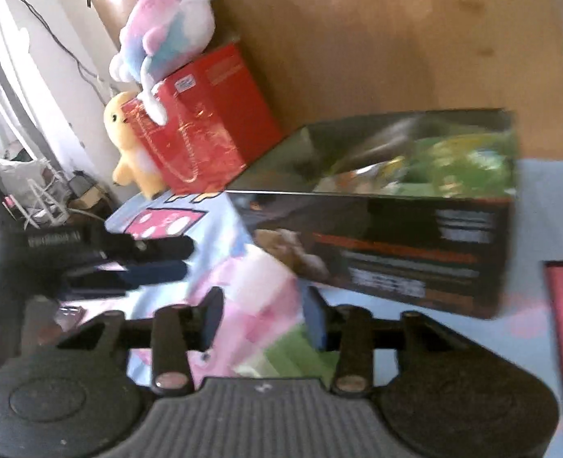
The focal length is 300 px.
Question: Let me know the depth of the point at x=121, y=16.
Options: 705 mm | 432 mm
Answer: 432 mm

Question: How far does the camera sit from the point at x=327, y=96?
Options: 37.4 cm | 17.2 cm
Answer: 37.4 cm

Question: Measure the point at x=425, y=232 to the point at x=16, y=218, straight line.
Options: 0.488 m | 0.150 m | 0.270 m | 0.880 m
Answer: 0.880 m

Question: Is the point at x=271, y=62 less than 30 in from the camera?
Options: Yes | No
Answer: Yes

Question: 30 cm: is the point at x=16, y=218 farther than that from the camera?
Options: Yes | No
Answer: Yes

